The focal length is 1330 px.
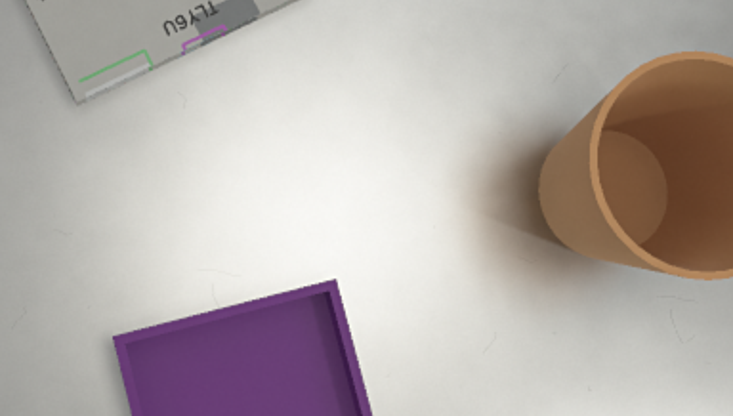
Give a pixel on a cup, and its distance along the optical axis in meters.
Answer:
[682, 170], 0.597 meters

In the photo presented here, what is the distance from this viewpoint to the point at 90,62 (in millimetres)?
557

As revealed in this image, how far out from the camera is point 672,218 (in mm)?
600

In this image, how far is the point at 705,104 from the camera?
0.555 meters

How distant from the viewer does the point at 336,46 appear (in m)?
0.591
